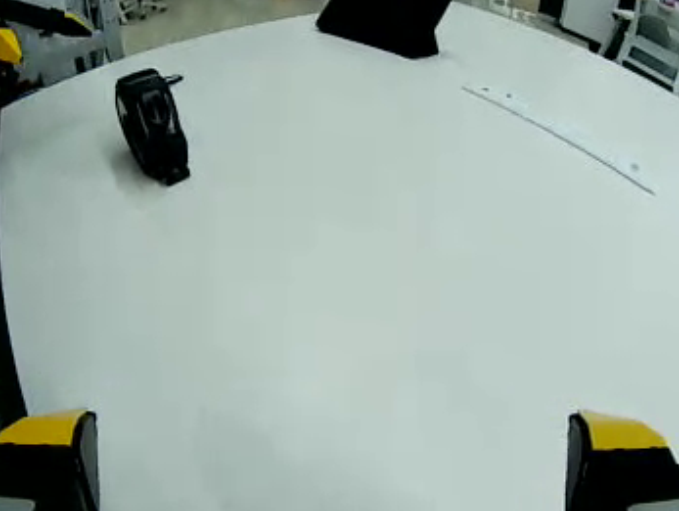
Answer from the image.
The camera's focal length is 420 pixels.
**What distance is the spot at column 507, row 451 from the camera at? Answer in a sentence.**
The camera depth at the spot at column 507, row 451 is 20 centimeters.

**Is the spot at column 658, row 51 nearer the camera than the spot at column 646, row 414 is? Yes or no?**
No.

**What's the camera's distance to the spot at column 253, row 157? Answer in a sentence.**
Relative to the camera, the spot at column 253, row 157 sits at a depth of 38 centimeters.

